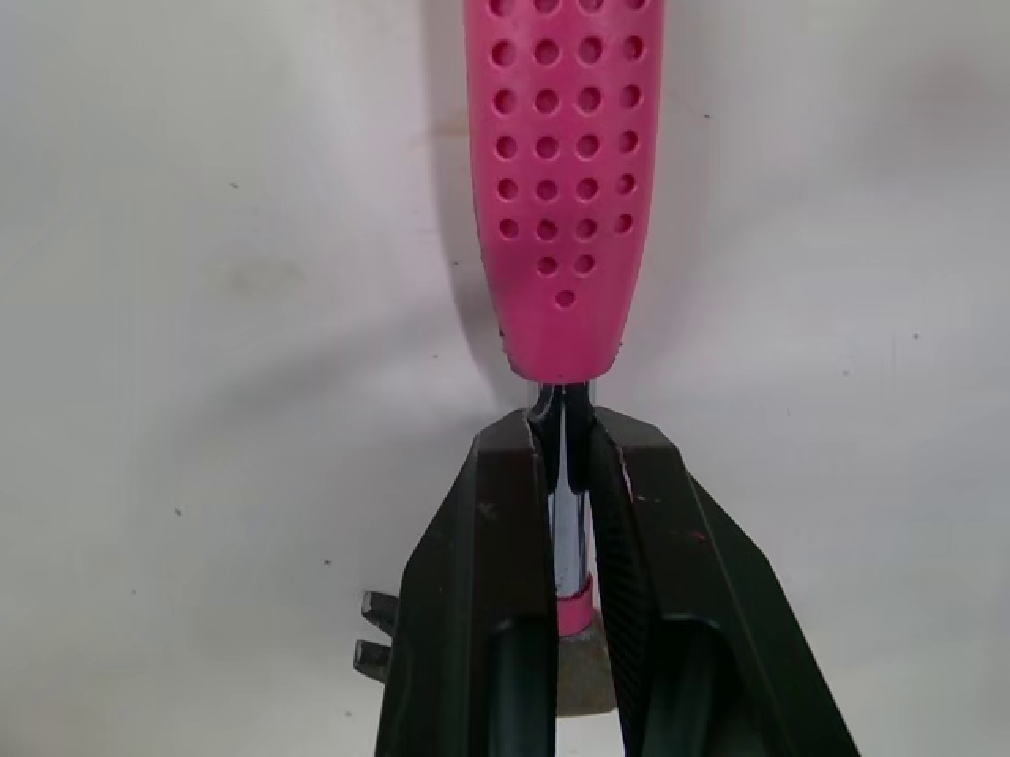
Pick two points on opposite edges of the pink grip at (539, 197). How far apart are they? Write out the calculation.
Physical size ≈ 2.2 cm
Edges: (474, 197), (652, 197)
Size in pixels = 652 − 474 = 178 px
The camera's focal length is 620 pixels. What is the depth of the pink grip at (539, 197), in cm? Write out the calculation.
Distance = focal length × physical size ÷ size in pixels = 620 × 2.2 ÷ 178 = 7.7 cm
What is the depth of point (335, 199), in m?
0.09
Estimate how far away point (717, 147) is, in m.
0.09
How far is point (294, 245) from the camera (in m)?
0.09
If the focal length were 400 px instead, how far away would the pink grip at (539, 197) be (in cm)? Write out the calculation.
Distance = focal length × physical size ÷ size in pixels = 400 × 2.2 ÷ 178 = 4.9 cm
